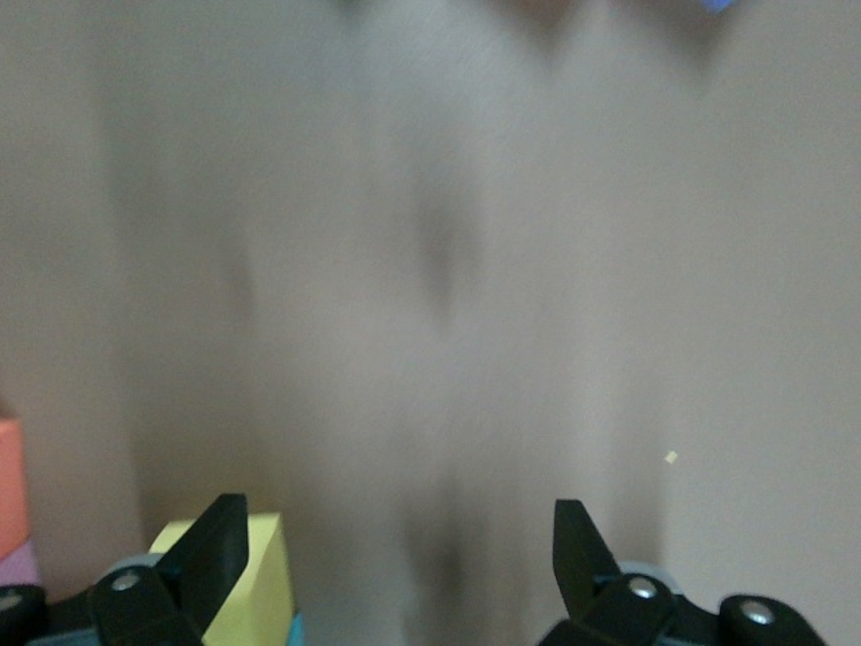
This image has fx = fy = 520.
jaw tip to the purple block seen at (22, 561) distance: 0.217m
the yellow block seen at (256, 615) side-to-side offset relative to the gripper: Left by 0.064m
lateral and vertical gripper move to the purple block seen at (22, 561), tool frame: Left by 0.191m, down by 0.059m
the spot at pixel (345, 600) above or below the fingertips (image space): Below
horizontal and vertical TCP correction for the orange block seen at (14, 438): Left by 0.190m, up by 0.003m
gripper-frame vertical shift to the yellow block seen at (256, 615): Down by 0.061m
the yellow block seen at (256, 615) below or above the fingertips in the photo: Below
